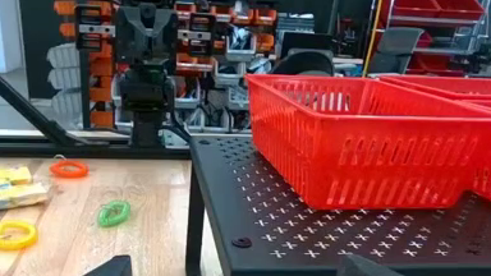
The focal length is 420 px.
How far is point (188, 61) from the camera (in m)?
2.317
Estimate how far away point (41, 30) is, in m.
3.683
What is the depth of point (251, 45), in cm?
224.6
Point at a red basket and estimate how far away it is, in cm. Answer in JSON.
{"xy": [372, 143], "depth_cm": 20.7}
